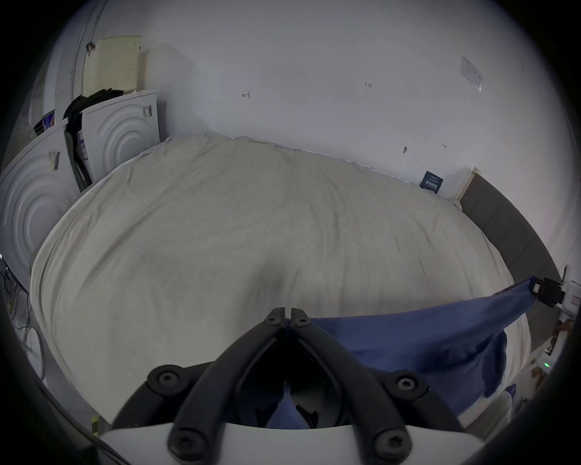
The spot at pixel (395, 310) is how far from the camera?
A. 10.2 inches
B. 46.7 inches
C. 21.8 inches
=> A
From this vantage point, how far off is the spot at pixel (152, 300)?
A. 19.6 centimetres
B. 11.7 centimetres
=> A
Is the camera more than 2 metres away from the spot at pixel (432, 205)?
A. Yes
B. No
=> B
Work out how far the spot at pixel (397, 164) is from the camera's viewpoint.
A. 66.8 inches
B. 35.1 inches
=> B
